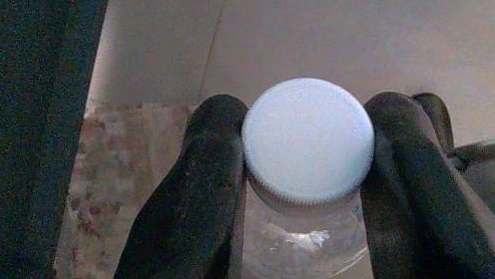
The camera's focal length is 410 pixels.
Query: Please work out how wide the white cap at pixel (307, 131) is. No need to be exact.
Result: About 3 centimetres, judging by the image.
